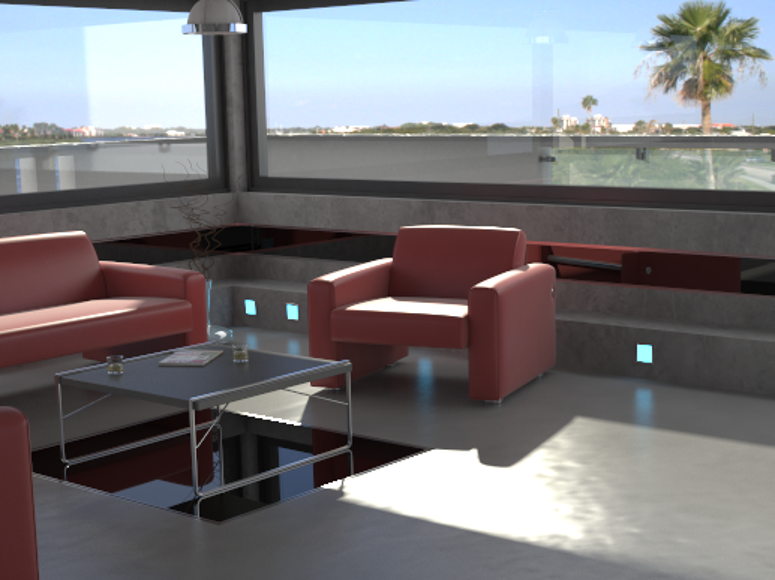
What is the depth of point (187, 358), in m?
6.565
